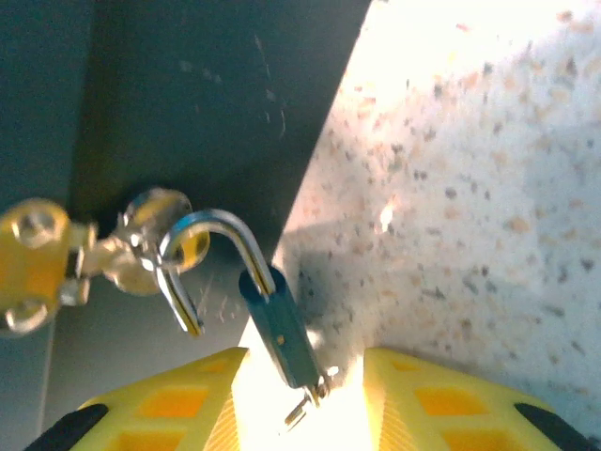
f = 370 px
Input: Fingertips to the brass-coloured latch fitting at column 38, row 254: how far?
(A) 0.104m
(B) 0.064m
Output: B
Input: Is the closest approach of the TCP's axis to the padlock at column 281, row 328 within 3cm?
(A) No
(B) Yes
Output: B
